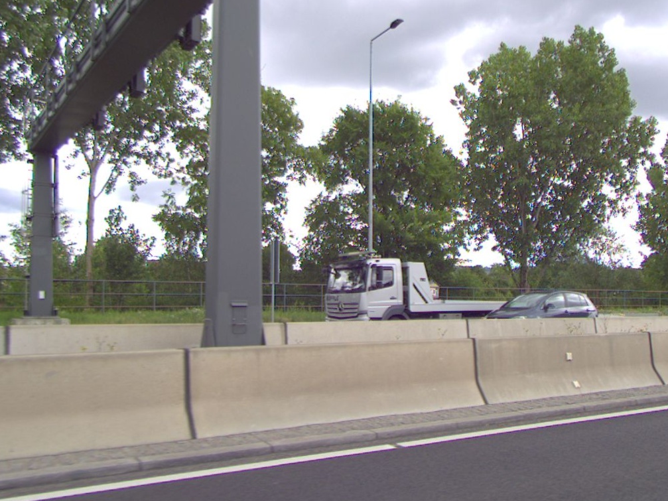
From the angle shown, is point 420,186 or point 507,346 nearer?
point 507,346

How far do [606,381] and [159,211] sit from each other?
26.0 meters

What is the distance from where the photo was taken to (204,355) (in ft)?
19.5

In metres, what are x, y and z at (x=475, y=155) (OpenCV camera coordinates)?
(9.15, -5.88, 42.53)

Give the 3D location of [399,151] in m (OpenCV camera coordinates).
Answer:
(3.41, -4.93, 34.20)

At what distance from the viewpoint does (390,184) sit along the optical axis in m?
35.6

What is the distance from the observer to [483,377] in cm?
766

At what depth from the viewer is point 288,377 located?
6342mm

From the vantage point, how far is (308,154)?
1283 inches

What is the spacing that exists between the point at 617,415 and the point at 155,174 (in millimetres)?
26983

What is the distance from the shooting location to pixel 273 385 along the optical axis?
6.24m

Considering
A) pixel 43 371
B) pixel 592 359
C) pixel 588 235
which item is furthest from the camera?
pixel 588 235

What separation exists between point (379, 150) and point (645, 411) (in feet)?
90.7

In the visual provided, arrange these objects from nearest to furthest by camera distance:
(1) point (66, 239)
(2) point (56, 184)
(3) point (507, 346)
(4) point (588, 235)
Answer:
(3) point (507, 346) → (2) point (56, 184) → (1) point (66, 239) → (4) point (588, 235)

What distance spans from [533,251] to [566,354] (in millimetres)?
36640

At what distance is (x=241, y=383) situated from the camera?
19.9ft

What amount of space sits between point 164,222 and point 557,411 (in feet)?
89.1

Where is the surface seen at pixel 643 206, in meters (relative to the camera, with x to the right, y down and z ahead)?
(26.25, -3.57, 55.47)

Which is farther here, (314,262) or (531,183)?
(531,183)

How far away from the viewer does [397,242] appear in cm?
3670

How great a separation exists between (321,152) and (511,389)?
2603 centimetres

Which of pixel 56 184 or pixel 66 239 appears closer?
pixel 56 184

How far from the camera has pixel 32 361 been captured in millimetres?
5172
